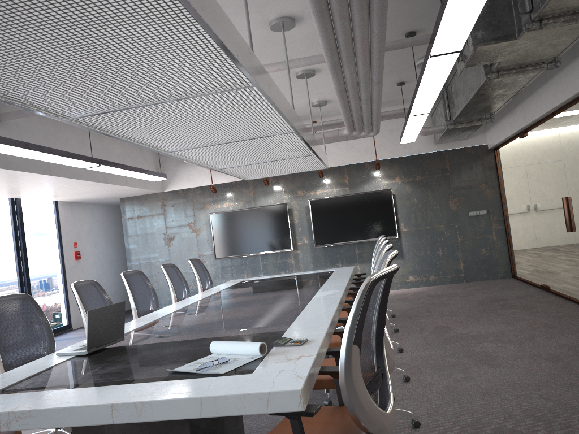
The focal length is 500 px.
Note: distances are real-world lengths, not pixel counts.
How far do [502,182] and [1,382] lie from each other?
861 centimetres

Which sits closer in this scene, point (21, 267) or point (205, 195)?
point (21, 267)

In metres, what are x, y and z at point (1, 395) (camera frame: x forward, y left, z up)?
(2.45, 1.40, -0.87)

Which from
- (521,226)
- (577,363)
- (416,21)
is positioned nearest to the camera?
(577,363)

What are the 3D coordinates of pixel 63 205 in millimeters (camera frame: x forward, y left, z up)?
(10094, 4559, 233)

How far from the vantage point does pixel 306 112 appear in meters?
8.50

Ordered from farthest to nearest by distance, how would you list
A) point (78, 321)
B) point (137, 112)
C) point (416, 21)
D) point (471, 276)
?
1. point (78, 321)
2. point (471, 276)
3. point (416, 21)
4. point (137, 112)

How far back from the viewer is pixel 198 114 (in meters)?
3.71

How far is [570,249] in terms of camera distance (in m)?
6.38

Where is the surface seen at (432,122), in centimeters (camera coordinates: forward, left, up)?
(951, -272, 178)

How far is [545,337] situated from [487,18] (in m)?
3.11

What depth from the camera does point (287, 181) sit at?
10.1m

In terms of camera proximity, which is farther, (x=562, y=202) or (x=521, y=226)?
(x=521, y=226)

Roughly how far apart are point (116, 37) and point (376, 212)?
25.7 ft

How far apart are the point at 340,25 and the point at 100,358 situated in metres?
2.77

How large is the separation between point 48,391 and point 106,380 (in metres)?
0.26

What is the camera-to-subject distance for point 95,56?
240 centimetres

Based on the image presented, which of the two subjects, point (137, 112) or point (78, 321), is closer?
point (137, 112)

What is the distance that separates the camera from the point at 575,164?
19.3ft

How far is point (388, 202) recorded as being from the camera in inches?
378

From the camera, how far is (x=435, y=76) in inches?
158

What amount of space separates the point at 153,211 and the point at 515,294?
23.1 feet

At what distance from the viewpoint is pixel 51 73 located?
254 cm
